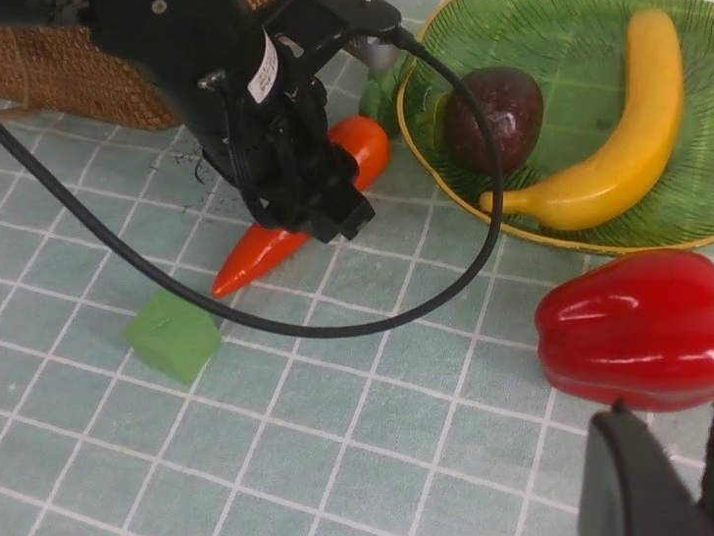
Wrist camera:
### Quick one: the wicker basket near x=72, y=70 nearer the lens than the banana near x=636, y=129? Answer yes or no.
no

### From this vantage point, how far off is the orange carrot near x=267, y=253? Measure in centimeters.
51.5 centimeters

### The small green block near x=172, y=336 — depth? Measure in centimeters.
48.8 centimeters

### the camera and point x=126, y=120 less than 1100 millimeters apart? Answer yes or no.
yes

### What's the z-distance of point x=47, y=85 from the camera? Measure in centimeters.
61.6 centimeters

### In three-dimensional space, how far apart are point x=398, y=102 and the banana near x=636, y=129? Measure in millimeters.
142 millimeters

